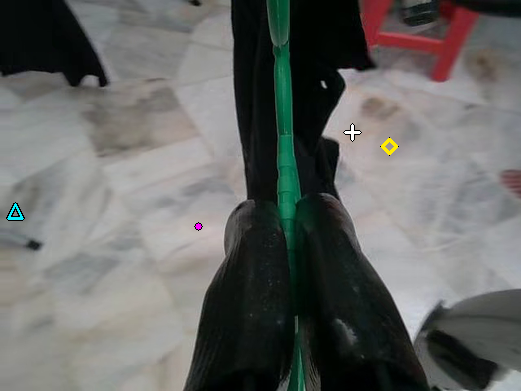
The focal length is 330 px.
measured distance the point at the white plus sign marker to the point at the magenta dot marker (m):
0.561
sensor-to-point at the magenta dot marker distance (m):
0.913
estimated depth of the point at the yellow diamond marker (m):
1.030
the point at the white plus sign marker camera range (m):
1.052
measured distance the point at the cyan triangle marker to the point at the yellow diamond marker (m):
1.132
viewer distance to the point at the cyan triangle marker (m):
0.953
